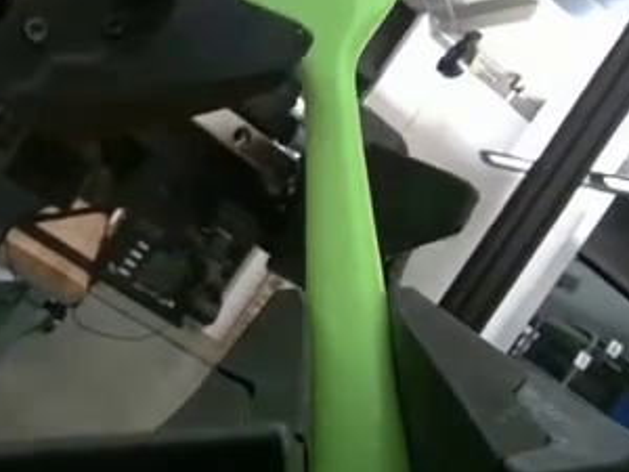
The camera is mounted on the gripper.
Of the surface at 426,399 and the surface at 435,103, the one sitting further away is the surface at 435,103.
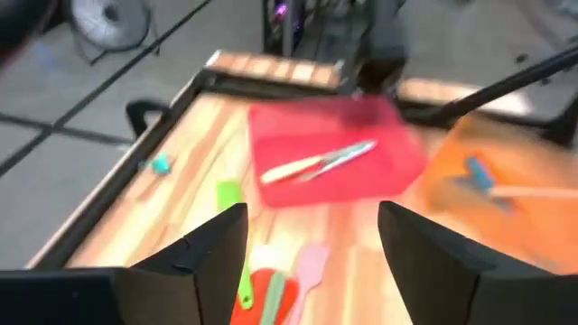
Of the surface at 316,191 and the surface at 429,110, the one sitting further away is the surface at 429,110.
